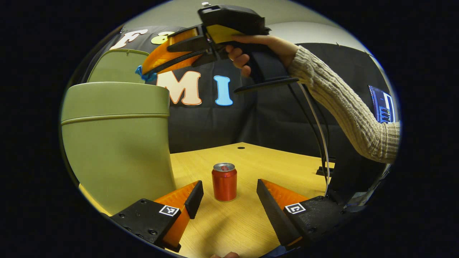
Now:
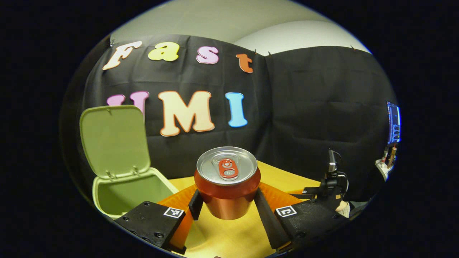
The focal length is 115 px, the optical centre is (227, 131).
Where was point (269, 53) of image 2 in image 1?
hidden
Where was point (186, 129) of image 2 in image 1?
[175, 101]
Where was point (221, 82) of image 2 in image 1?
[210, 66]
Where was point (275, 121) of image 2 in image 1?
[259, 106]
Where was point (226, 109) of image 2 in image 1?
[213, 89]
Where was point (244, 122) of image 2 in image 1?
[230, 102]
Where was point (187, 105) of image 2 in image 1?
[178, 81]
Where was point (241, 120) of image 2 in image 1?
[227, 100]
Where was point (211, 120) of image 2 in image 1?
[198, 96]
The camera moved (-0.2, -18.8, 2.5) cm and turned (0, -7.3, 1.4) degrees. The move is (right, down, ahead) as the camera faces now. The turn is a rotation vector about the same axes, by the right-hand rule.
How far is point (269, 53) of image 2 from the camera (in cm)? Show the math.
Same point in image 1: hidden, so can't triangulate
Depth by eye ≈ 96.6 cm
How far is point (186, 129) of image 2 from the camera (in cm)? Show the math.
Same point in image 1: (175, 101)
Lens distortion: too large to triangulate
Depth by eye ≈ 65.3 cm
